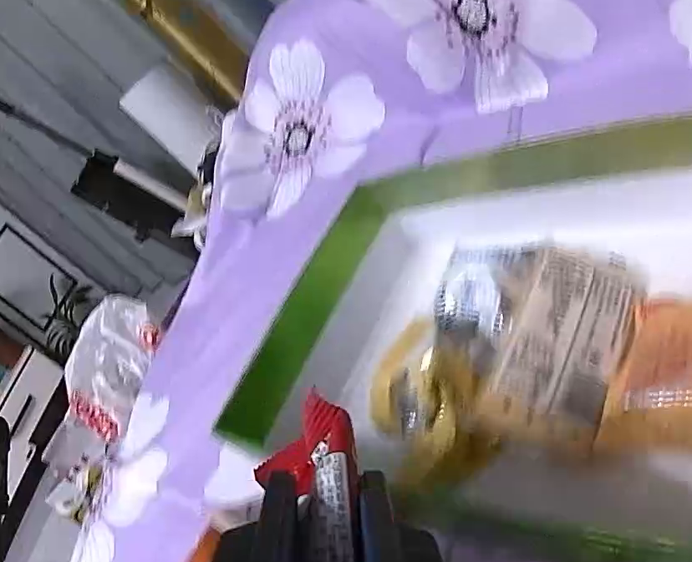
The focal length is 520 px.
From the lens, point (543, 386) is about 20.3 centimeters away.
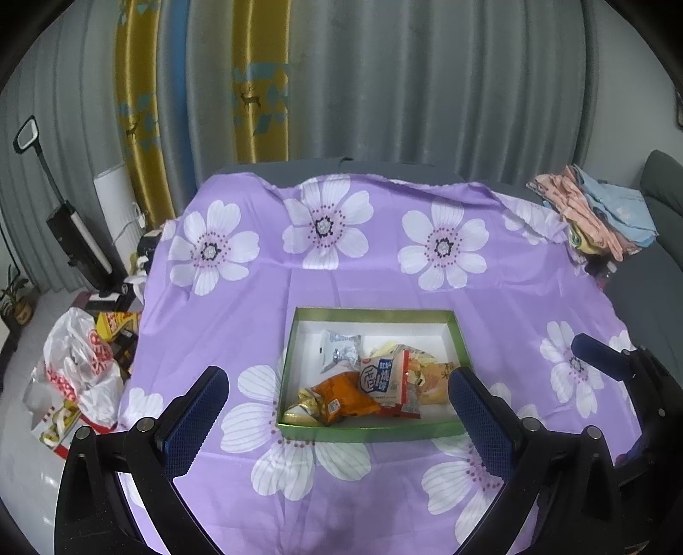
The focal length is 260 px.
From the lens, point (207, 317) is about 47.3 centimeters away.
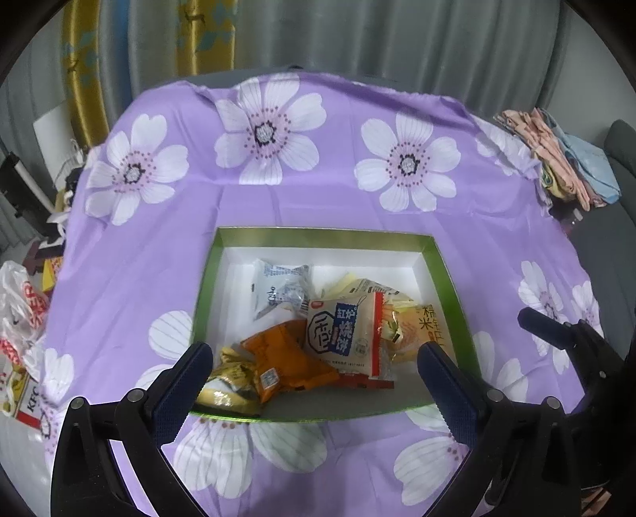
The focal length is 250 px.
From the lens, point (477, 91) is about 66.5 centimeters away.
